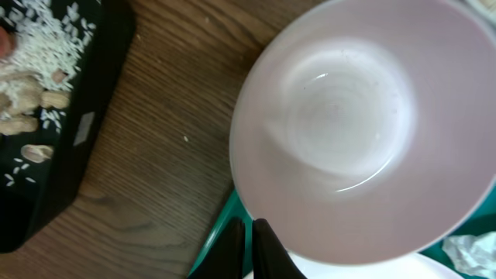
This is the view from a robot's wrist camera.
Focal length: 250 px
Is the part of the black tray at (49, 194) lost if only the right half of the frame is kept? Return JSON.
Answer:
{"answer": "yes"}
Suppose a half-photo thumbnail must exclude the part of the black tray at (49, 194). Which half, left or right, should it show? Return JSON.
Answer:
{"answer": "right"}
